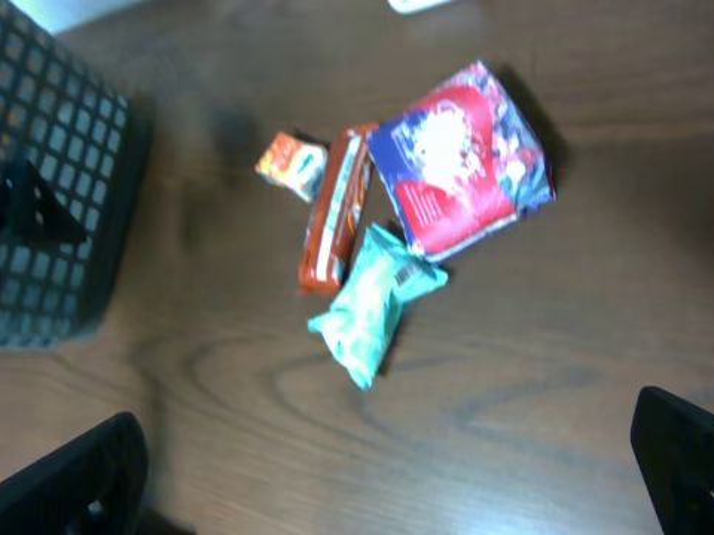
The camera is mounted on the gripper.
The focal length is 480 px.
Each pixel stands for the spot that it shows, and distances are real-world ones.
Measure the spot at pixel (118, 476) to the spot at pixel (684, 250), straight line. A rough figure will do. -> About 374 millimeters apart.
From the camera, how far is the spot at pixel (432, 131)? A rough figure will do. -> Roughly 386 millimeters.
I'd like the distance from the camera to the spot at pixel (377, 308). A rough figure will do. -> It's about 389 millimeters away.
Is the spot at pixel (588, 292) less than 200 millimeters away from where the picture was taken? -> No.
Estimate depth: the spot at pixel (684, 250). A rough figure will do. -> Estimated at 333 millimeters.
